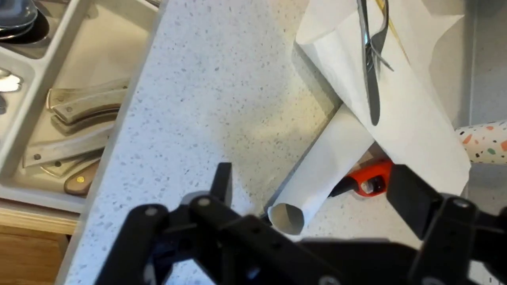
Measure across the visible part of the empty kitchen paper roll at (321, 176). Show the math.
Real span ≈ 3.9 cm
Edges: (302, 160), (334, 186)
Apparent span = √((334 − 302)² + (186 − 160)²) = 41 px
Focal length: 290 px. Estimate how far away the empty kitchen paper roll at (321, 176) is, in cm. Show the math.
Distance = focal length × real span ÷ apparent span = 290 × 3.9 ÷ 41 = 27.6 cm
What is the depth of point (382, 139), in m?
0.34
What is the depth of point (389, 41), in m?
0.39
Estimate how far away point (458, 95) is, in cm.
59.4
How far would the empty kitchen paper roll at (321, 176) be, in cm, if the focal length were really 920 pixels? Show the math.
Distance = focal length × real span ÷ apparent span = 920 × 3.9 ÷ 41 = 87.5 cm
